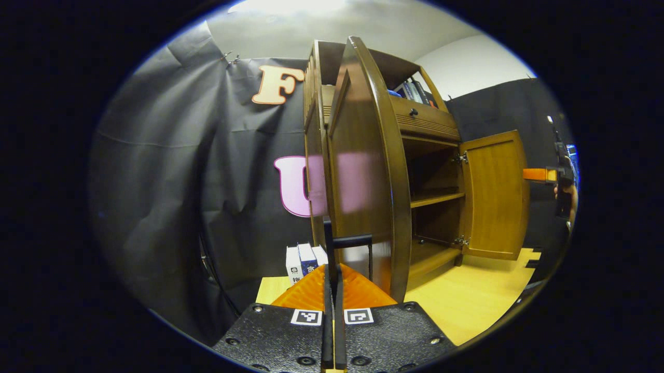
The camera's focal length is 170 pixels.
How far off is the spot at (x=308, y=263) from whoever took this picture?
330mm

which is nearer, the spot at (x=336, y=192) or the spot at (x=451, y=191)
the spot at (x=336, y=192)

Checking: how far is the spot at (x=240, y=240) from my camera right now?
553mm

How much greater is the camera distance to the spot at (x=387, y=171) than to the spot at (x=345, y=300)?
36mm

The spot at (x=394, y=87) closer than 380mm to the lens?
no

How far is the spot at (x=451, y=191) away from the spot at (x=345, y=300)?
707mm

